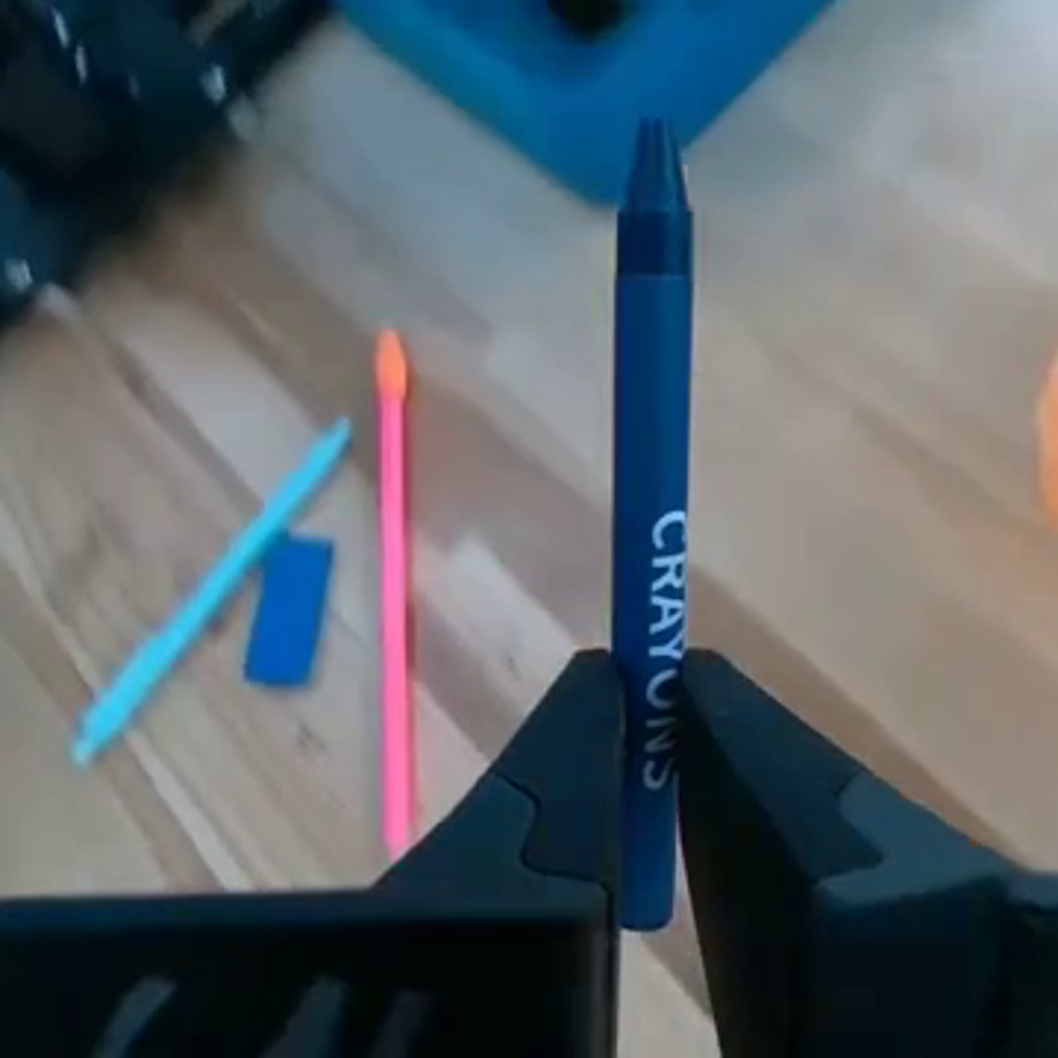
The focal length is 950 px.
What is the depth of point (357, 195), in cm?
37.2
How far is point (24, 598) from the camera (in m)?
0.351
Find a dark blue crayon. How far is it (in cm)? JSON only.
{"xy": [642, 442], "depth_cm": 9.4}
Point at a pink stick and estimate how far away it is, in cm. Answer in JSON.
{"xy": [392, 589], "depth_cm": 31.0}
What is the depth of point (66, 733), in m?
0.328
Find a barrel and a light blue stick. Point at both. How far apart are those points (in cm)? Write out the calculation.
Barrel: at (642, 662), depth ≈ 9.9 cm
Light blue stick: at (210, 589), depth ≈ 32.5 cm
Gap in the image plane ≈ 13.0 cm
Depth gap = 32.5 − 9.9 = 22.6 cm
Straight-line distance = √(gap in the image plane² + depth gap²) = √(13.0² + 22.6²) = 26.1 cm
